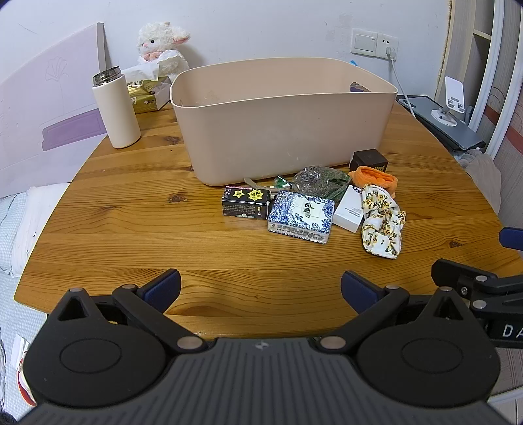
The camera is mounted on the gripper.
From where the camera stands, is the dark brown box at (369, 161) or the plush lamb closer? The dark brown box.
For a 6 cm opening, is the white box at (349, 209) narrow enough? Yes.
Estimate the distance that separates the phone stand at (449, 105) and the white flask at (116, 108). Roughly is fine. ~82 cm.
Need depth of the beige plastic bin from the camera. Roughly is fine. ~25 cm.
